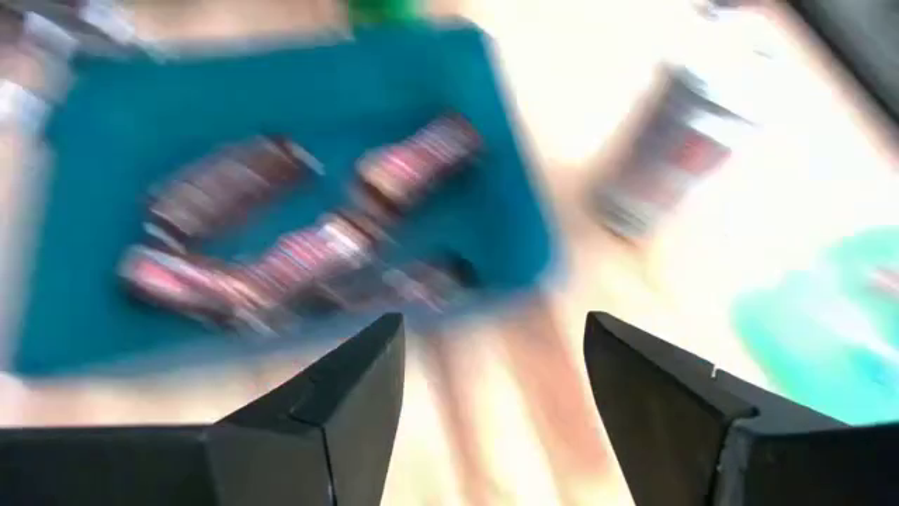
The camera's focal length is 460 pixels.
up-down alignment to the teal basket at x=347, y=96, tool frame:
Up by 5 centimeters.
the teal basket at x=347, y=96 left-right relation to gripper:
Left.
the teal basket at x=347, y=96 depth along approach from fingertips:
24 centimeters.
